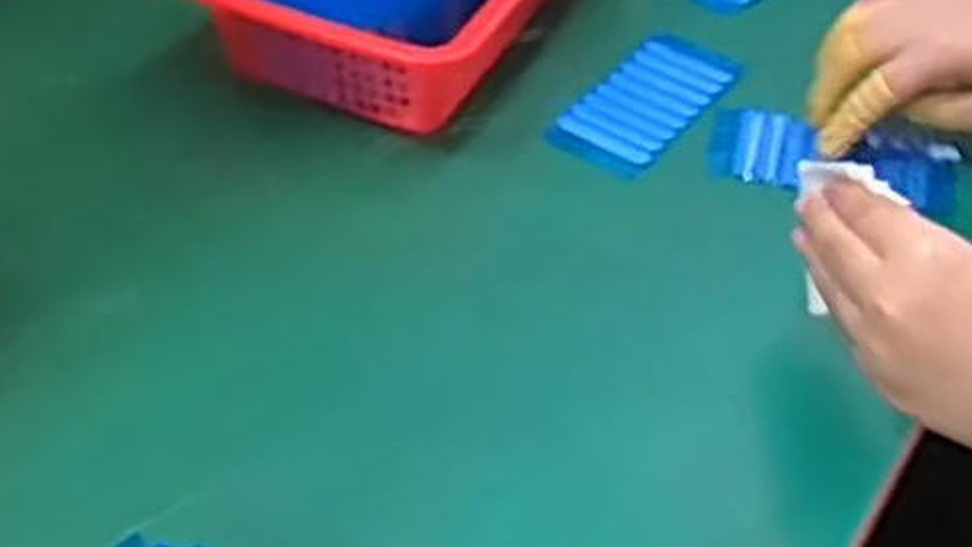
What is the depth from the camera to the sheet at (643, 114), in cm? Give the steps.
Edge pixels: (587, 162), (701, 48)
Actual size parallel to the image plane: about 8.2 cm
Size in the image = sqrt((701 - 587)^2 + (162 - 48)^2) = 161 px
Focal length: about 1410 px
Depth = focal length * actual size / size in the image = 1410 * 8.2 / 161 = 71.8 cm
